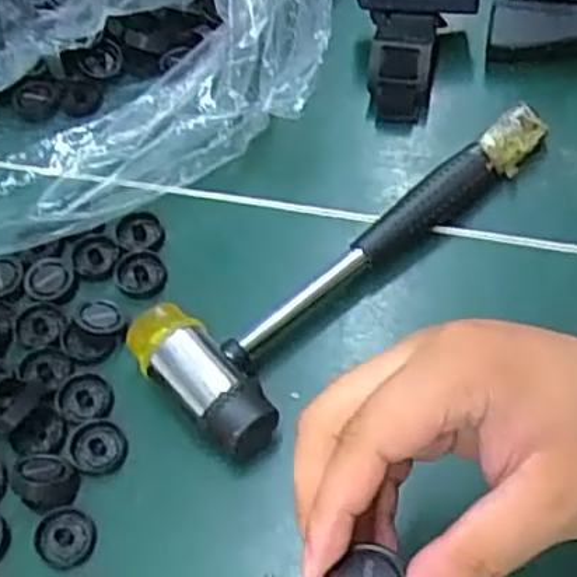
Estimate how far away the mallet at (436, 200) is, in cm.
43.0
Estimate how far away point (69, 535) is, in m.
0.373
